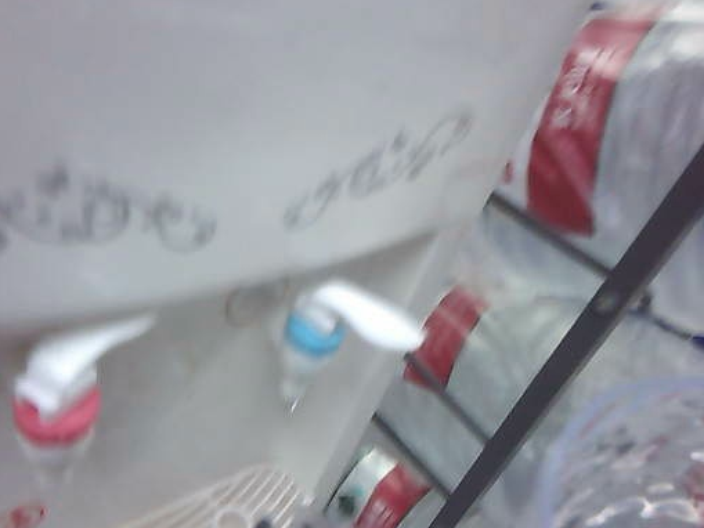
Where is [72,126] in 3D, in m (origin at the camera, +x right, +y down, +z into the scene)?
(-0.065, -0.032, 0.147)

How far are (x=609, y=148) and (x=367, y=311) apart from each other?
302mm

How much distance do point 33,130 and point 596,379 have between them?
1.703 feet

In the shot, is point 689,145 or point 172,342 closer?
point 172,342

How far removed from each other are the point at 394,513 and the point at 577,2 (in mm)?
679

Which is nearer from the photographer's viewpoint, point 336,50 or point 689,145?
point 336,50

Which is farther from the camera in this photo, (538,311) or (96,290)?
(538,311)

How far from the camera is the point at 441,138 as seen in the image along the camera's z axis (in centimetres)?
24.1

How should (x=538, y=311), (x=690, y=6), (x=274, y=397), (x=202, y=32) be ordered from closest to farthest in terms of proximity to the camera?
(x=202, y=32) → (x=274, y=397) → (x=690, y=6) → (x=538, y=311)

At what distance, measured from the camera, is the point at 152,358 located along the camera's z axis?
0.933ft

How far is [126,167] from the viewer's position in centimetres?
16.3

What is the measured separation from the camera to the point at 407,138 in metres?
0.227

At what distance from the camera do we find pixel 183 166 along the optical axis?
17.3cm

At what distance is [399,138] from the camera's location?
8.81 inches

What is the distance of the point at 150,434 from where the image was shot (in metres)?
0.325

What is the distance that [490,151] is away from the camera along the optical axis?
0.271m

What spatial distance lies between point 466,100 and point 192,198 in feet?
0.367

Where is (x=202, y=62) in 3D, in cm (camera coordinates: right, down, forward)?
(-3.7, -5.0, 15.8)

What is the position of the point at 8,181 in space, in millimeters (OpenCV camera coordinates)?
(-80, -19, 146)

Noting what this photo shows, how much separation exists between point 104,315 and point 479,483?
456mm

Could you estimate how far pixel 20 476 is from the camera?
0.926ft

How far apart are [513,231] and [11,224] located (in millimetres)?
456

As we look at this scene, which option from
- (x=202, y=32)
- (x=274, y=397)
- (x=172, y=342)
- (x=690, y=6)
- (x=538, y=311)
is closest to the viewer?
(x=202, y=32)
